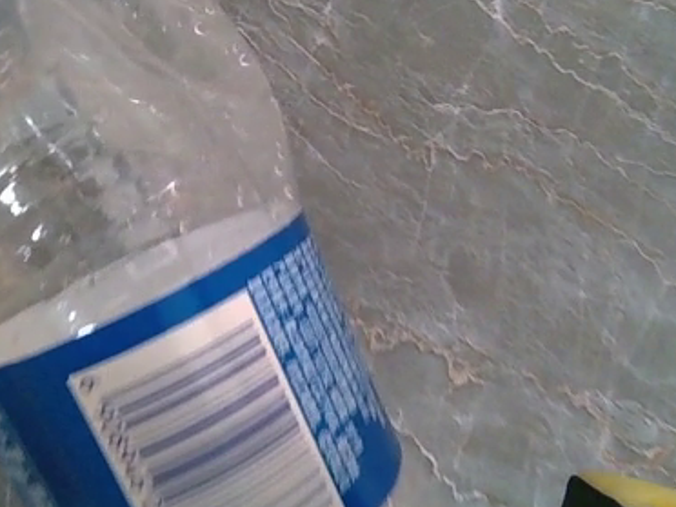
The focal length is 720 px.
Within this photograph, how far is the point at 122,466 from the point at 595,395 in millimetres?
145

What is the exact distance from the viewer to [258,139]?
0.097 metres

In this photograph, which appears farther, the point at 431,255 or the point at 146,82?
the point at 431,255

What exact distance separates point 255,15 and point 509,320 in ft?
0.313

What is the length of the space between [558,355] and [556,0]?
9.5cm

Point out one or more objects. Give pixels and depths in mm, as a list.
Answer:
- crushed blue-label bottle (162, 411): 83 mm

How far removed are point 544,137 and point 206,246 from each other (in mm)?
131

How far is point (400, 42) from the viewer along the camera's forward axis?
0.571ft

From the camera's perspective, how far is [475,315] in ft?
0.585

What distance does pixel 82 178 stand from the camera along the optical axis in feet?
0.264

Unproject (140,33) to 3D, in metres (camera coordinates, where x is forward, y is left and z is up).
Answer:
(0.086, 0.024, 0.027)

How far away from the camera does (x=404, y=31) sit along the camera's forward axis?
6.88 inches

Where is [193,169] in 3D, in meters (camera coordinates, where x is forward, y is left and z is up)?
(0.087, 0.018, 0.010)

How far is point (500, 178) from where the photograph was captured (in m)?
0.186

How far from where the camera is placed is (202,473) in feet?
0.279

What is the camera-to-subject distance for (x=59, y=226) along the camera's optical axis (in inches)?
3.14

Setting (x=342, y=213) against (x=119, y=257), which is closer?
(x=119, y=257)

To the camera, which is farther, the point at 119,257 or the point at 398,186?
the point at 398,186
